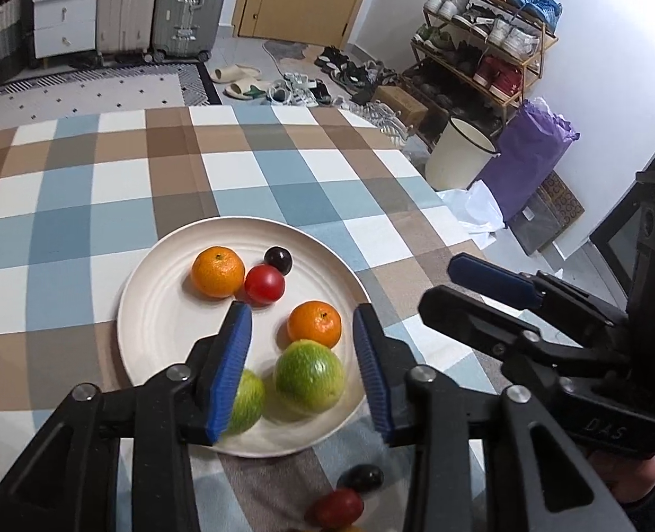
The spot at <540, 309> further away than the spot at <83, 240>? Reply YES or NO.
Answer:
NO
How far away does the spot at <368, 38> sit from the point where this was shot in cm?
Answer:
Looks like 200.9 cm.
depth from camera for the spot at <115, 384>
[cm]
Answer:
I'd say 18.5 cm.
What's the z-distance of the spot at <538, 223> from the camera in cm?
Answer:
It's roughly 127.1 cm from the lens.
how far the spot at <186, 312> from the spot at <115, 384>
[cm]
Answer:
I'd say 8.1 cm.
